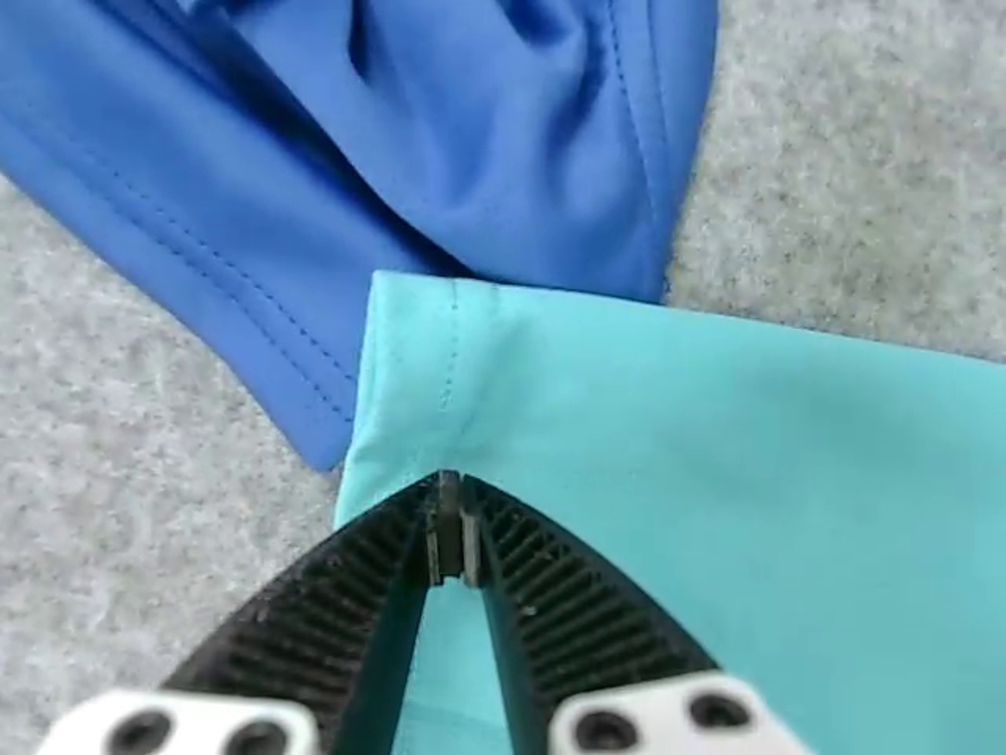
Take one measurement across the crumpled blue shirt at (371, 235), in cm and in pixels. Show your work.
Real size ≈ 10.7 cm
Edge pixels: (77, 235), (671, 235)
Apparent size = 671 - 77 = 594 px
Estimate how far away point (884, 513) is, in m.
0.135
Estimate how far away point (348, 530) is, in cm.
10.8
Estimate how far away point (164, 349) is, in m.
0.137
